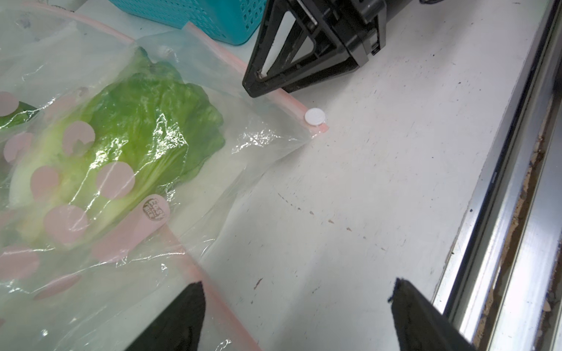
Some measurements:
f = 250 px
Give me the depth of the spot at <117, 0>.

about 38.9 cm

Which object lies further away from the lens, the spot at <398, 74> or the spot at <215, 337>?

the spot at <398, 74>

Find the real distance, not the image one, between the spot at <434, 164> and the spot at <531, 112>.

about 9.9 cm

